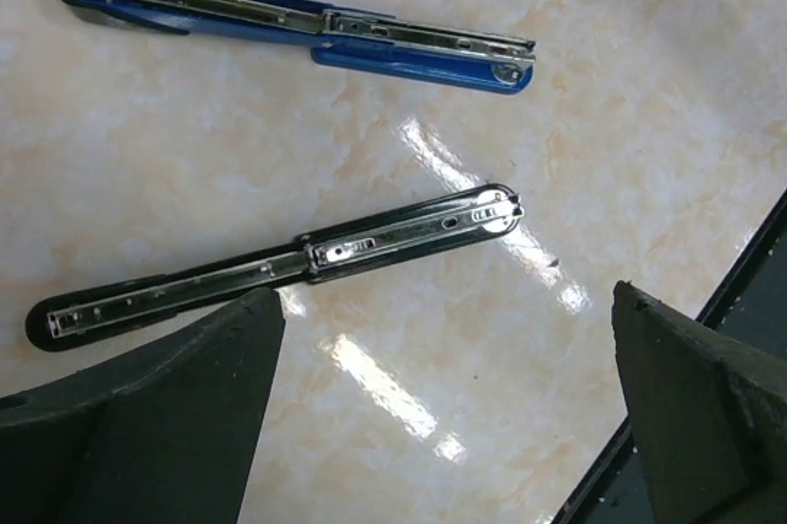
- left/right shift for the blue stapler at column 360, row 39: Left by 0.051m
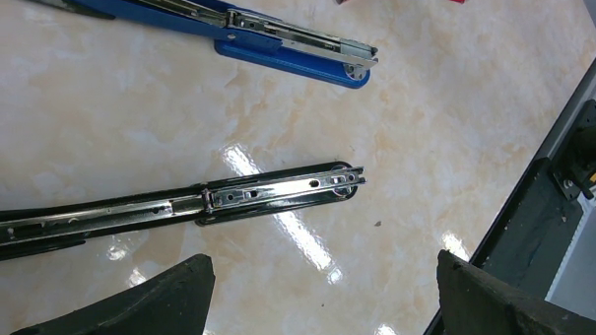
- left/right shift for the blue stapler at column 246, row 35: Left by 0.060m
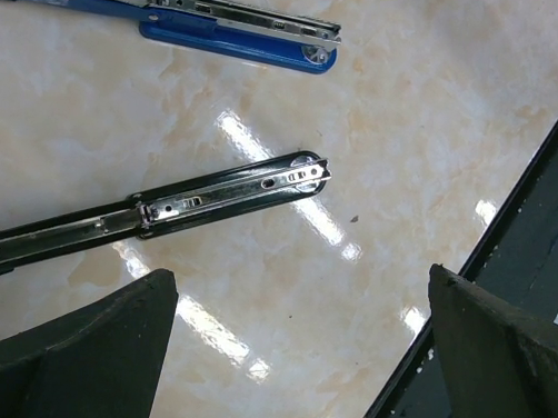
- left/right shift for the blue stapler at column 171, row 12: Left by 0.084m
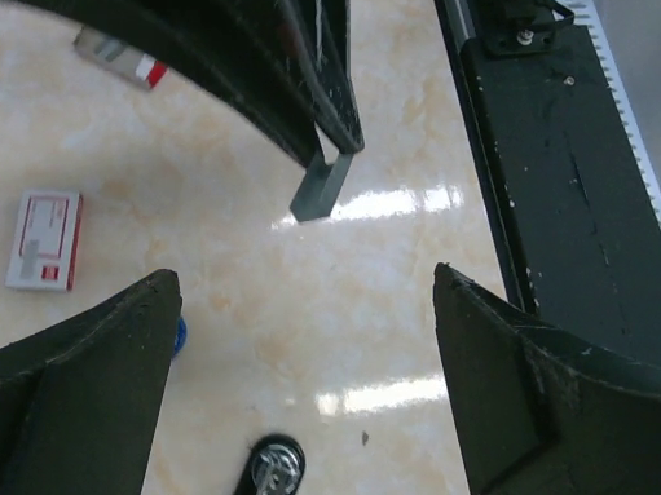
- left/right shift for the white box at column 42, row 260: Left by 0.174m
